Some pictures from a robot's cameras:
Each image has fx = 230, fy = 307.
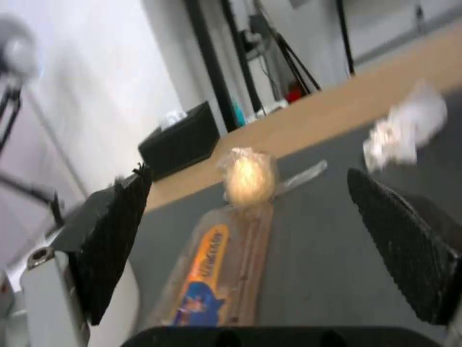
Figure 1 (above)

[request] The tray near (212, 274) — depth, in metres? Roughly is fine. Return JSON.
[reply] {"estimate_m": 0.28}
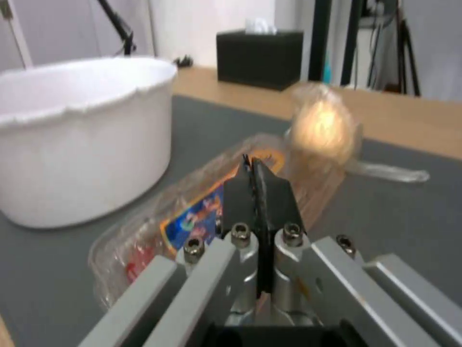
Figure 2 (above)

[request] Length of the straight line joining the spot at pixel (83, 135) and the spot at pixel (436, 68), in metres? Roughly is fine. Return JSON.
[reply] {"estimate_m": 2.86}
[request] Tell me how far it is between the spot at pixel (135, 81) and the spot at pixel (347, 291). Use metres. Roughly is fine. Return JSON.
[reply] {"estimate_m": 0.38}
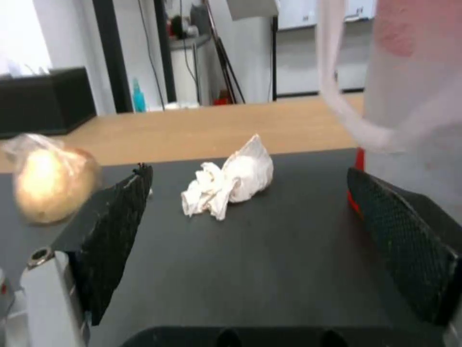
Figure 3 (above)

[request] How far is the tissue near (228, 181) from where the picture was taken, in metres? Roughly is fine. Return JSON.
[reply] {"estimate_m": 0.27}
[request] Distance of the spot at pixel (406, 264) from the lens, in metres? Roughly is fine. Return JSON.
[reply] {"estimate_m": 0.08}
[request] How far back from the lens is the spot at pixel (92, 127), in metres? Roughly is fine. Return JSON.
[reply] {"estimate_m": 0.55}
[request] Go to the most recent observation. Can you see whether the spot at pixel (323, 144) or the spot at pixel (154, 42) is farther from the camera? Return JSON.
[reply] {"estimate": "spot at pixel (154, 42)"}
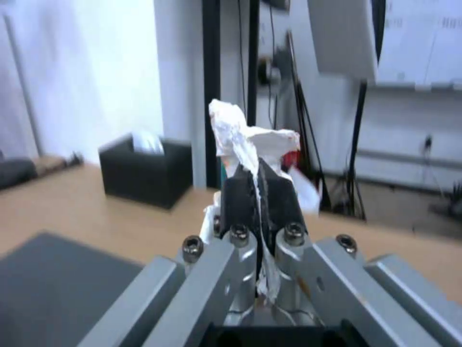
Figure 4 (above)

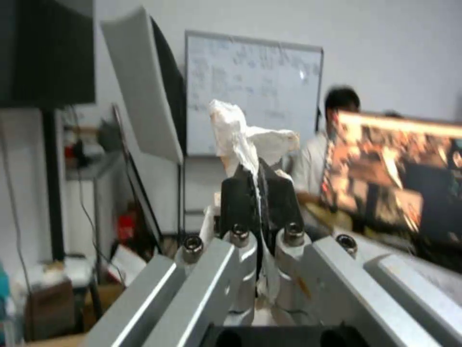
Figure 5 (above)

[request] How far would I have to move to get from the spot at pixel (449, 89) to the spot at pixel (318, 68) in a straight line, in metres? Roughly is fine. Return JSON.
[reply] {"estimate_m": 1.93}
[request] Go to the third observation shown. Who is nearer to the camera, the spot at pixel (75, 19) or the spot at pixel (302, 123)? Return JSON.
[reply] {"estimate": "spot at pixel (302, 123)"}
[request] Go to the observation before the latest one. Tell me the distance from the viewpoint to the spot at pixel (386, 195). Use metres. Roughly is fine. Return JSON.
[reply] {"estimate_m": 2.36}
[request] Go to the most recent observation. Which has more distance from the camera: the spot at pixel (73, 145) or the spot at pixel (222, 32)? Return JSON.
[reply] {"estimate": "spot at pixel (222, 32)"}
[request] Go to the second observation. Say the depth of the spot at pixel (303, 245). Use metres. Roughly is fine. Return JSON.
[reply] {"estimate_m": 0.09}
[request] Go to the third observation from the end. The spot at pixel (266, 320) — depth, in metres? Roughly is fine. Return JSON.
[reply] {"estimate_m": 0.17}
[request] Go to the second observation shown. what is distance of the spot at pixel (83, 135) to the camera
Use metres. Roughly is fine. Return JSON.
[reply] {"estimate_m": 0.20}
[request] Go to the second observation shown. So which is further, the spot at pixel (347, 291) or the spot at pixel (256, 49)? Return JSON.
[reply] {"estimate": "spot at pixel (256, 49)"}
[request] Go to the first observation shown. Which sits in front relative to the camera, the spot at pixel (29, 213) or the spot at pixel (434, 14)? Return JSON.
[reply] {"estimate": "spot at pixel (29, 213)"}
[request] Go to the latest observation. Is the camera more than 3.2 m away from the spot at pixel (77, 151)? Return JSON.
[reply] {"estimate": false}
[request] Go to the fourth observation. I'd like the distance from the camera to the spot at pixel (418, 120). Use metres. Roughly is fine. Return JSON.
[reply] {"estimate_m": 2.23}
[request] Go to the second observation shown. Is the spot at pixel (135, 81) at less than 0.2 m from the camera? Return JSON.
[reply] {"estimate": false}
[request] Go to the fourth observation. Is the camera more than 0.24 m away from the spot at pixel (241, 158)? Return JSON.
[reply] {"estimate": false}
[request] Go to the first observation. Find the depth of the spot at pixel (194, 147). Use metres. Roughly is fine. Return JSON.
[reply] {"estimate_m": 0.63}
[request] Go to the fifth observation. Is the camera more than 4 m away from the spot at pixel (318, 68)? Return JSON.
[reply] {"estimate": false}
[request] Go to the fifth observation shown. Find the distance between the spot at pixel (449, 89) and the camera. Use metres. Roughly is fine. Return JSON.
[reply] {"estimate_m": 3.10}
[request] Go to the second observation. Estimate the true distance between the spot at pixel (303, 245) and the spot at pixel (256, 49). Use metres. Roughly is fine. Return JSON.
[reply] {"estimate_m": 0.53}
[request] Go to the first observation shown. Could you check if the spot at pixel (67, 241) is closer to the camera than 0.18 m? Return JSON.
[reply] {"estimate": true}
